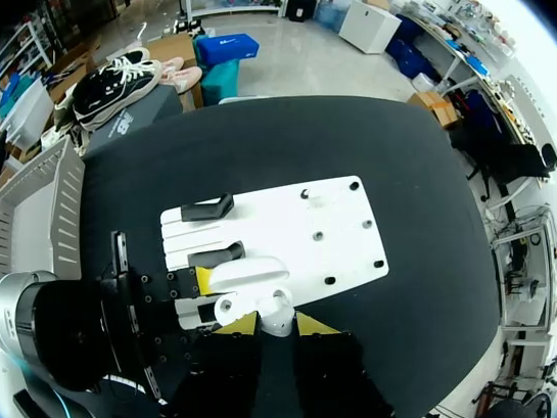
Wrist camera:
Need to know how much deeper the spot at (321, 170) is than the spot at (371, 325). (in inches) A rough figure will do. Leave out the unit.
3
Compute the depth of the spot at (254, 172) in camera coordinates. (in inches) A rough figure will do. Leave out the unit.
12
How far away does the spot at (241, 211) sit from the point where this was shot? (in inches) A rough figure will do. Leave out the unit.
11
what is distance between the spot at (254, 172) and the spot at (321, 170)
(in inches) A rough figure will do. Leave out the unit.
4
